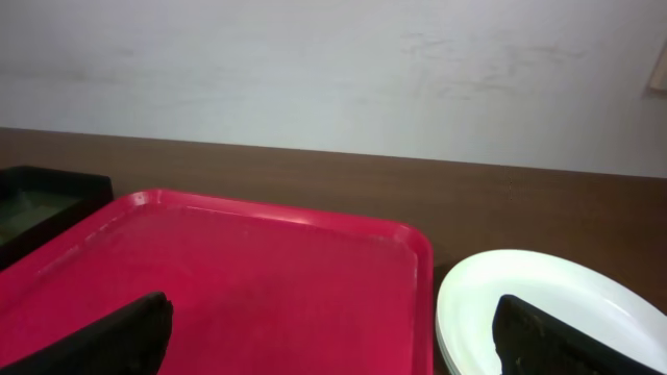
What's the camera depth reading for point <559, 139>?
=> It's roughly 55.5 centimetres from the lens.
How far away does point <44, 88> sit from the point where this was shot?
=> I'd estimate 70.8 centimetres.
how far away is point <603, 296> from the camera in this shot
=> The depth is 29.9 centimetres.
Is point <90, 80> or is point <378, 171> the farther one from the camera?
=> Point <90, 80>, by depth.
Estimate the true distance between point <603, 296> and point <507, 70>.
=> Estimated: 35.9 centimetres.
